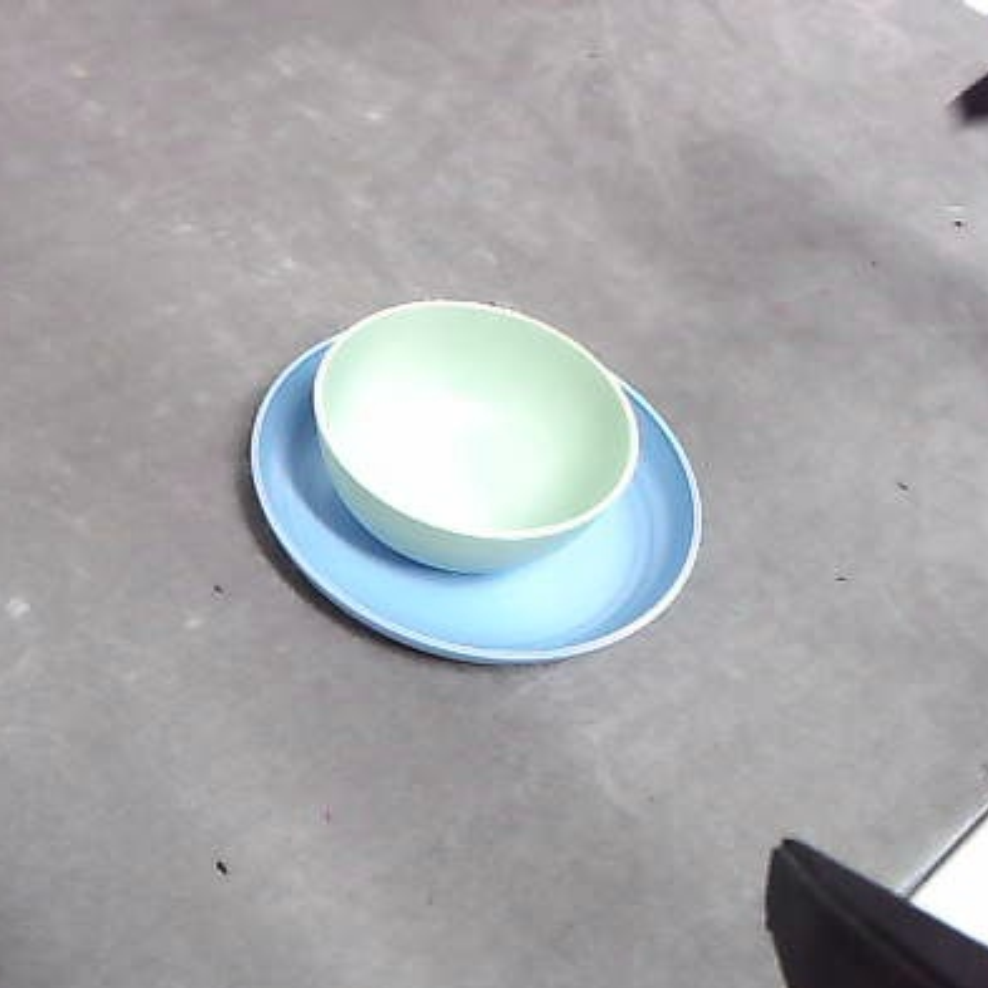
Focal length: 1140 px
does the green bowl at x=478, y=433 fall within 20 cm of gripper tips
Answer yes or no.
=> no
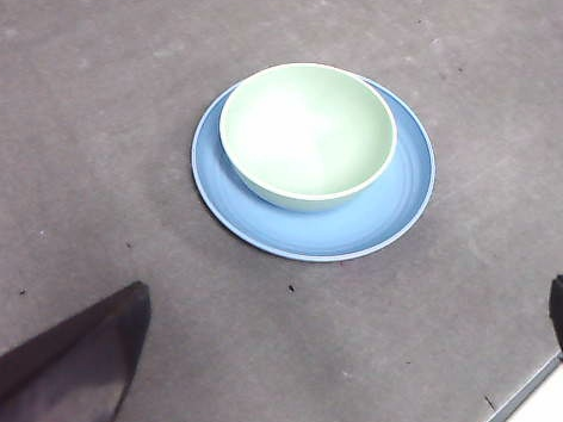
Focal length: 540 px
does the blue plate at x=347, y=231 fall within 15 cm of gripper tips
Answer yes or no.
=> no
